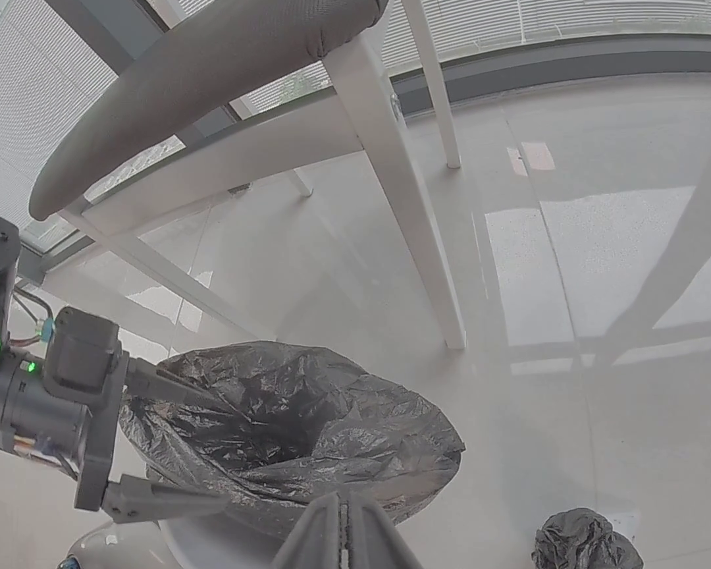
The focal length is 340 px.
Q1. What's the difference between how far pixel (607,228) is and how far pixel (86,417) is from the camera, in centimetres? Digits only.
A1. 32

Q2. Estimate how far pixel (370,113) lies from pixel (194,416) in the physical scene. (Unit: centimetres) Digits only.
A2. 27

Q3. Say the depth of pixel (635,331). (Unit: centimetres) Digits only.
A3. 37

Q4. Is it more than 10 cm from the camera to pixel (194,416)?
A4. yes

Q5. Camera distance of pixel (259,29), in centimetres? Digits only.
A5. 13

Q6. What depth would a depth sensor at the camera report for pixel (623,375), in centimetres? Digits only.
A6. 36

Q7. distance camera pixel (370,113)
(Unit: centimetres) Digits only.
A7. 18

